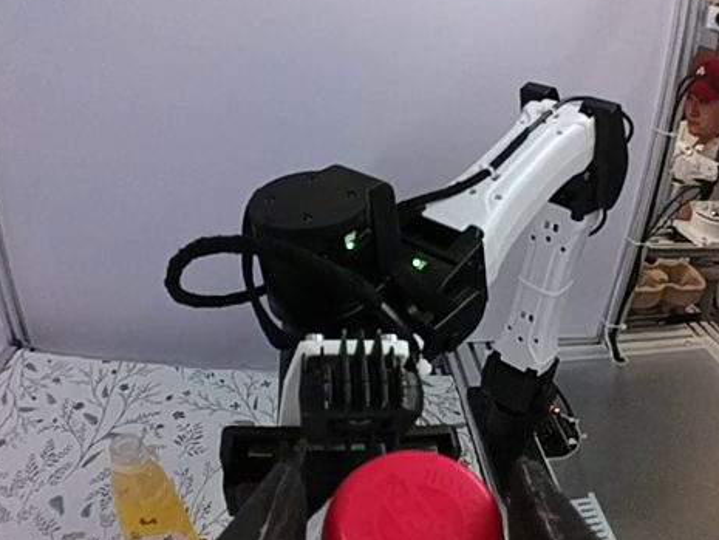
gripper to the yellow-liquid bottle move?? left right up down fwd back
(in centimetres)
Left by 19.4 cm, down by 27.8 cm, forward by 13.0 cm
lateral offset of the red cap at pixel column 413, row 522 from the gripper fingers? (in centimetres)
Right by 0.1 cm
